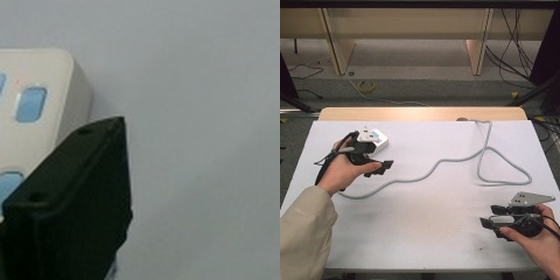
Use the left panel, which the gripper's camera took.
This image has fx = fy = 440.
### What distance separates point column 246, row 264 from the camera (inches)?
about 7.4 in

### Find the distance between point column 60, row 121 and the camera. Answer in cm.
about 20.9 cm

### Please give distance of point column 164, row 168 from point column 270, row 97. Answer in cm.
about 6.6 cm

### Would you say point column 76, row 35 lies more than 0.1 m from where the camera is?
yes

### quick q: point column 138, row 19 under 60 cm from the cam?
yes

